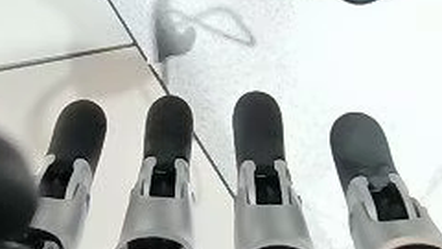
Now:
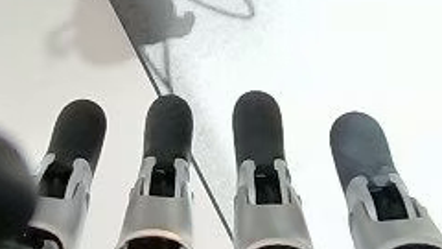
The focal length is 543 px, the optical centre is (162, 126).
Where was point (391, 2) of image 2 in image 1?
[426, 26]
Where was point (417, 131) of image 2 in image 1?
out of view
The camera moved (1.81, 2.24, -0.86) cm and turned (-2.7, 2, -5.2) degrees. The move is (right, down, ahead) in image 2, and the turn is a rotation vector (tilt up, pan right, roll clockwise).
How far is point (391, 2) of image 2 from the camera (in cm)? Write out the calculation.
In image 1: (426, 26)
Lens distortion: small
Without the rotation = (426, 26) rotated by (2.7, -2, 5.2) degrees = (414, 25)
Parallax in x = 414 - 391 = 23 px
Pixels from centre = 414 - 162 = 252 px
Depth = (focal length × move right - pixels from centre × move ahead) / parallax = (543 × 1.81 - 252 × (-0.86)) / 23 = (982.83 - (-216.72)) / 23 = 1199.55 / 23 = 52.2 cm
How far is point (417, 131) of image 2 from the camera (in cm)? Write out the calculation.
In image 1: out of view, so can't triangulate
Depth by eye ≈ 54.0 cm
